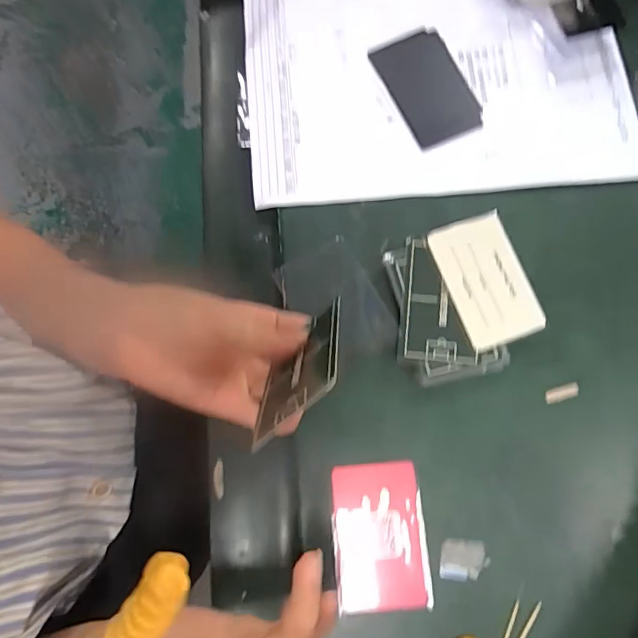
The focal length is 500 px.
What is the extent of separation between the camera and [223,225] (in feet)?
1.228

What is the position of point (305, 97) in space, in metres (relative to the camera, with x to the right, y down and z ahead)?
(-0.010, -0.167, 0.376)

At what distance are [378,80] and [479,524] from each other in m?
0.330

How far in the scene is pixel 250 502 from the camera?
1.101ft

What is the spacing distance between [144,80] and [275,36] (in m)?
1.029

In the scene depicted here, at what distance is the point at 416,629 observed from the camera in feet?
0.997

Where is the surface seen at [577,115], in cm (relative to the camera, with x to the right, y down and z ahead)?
(19.7, -15.5, 37.8)

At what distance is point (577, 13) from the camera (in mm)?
403

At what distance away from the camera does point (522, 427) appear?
331 millimetres

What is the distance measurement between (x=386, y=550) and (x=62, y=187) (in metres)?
1.213

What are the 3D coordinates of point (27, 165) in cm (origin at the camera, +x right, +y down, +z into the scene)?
(-71.4, -37.7, 122.8)

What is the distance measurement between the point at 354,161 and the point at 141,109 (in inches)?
41.56

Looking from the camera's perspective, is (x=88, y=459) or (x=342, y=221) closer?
(x=88, y=459)

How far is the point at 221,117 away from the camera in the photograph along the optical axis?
0.392 metres

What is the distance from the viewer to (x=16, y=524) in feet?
0.899

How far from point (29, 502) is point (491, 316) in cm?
30.0

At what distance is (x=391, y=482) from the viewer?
32.2 centimetres

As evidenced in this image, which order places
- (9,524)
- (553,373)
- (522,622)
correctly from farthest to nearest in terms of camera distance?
1. (553,373)
2. (522,622)
3. (9,524)

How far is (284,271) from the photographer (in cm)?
35.6

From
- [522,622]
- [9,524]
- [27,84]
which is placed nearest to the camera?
[9,524]

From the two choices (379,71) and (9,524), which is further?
(379,71)

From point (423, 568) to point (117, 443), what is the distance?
0.694 ft
